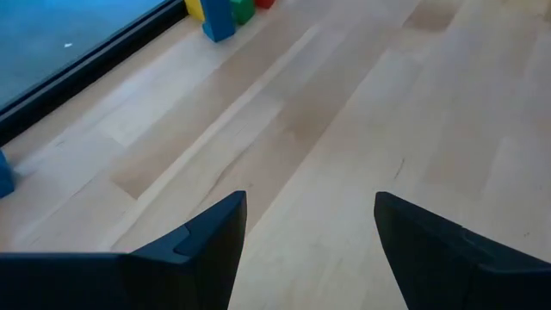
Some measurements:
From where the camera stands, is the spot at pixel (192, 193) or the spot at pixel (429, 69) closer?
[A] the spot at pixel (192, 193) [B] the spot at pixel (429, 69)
[A] the spot at pixel (192, 193)

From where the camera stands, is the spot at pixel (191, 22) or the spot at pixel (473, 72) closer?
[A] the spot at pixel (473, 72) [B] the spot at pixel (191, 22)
[A] the spot at pixel (473, 72)

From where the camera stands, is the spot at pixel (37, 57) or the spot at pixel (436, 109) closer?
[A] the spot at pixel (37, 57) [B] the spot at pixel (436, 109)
[B] the spot at pixel (436, 109)

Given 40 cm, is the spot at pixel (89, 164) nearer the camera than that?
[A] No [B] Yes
[B] Yes

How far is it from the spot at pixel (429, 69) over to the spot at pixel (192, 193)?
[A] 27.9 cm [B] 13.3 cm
[A] 27.9 cm

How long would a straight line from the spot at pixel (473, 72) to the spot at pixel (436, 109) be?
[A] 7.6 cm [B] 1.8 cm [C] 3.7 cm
[A] 7.6 cm

